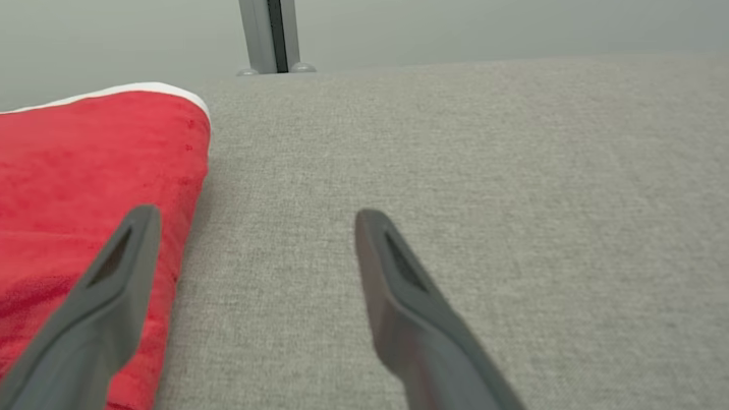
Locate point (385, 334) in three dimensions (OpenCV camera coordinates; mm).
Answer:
(3, 22, 89)

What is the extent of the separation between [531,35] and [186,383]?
0.62 meters

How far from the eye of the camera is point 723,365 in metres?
0.17

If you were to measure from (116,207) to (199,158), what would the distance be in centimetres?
4.8

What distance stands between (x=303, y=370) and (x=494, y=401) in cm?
10.8

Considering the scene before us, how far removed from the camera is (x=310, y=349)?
17.4cm

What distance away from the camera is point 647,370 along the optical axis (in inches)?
6.80

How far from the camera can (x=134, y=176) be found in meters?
0.18

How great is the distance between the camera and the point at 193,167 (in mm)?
205

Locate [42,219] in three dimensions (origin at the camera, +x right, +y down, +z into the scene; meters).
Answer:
(-0.121, 0.006, 0.170)

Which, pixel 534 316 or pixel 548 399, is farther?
pixel 534 316

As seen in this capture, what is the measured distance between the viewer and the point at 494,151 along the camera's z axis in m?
0.27

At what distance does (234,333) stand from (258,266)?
3.4 centimetres

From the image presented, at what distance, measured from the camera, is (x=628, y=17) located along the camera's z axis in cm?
64.7

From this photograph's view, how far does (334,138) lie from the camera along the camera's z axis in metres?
0.28

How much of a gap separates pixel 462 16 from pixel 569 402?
0.56 m

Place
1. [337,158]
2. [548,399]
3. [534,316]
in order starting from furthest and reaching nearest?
[337,158] → [534,316] → [548,399]

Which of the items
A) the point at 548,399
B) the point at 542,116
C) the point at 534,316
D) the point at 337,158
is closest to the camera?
the point at 548,399

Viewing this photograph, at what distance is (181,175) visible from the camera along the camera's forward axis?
0.642 feet

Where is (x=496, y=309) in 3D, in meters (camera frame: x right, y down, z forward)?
(0.045, 0.037, 0.189)

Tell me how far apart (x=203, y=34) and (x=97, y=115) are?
47.9 centimetres

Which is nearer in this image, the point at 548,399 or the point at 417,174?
the point at 548,399

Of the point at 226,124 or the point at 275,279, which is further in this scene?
the point at 226,124
